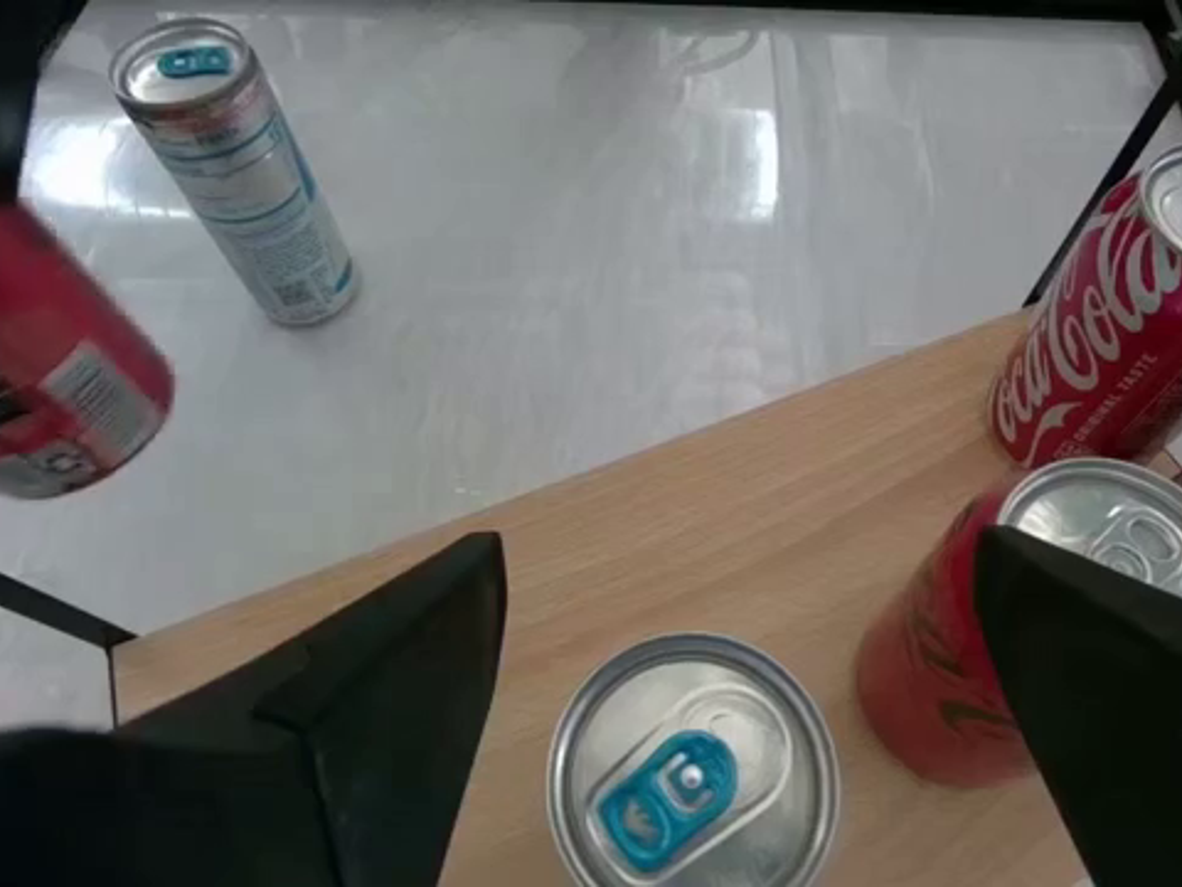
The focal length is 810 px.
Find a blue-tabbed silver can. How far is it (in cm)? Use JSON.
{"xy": [188, 77], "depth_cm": 30.1}
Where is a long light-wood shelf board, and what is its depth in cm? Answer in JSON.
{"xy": [752, 530], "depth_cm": 30.2}
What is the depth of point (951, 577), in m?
0.186
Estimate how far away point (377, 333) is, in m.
0.409
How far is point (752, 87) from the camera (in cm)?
50.6
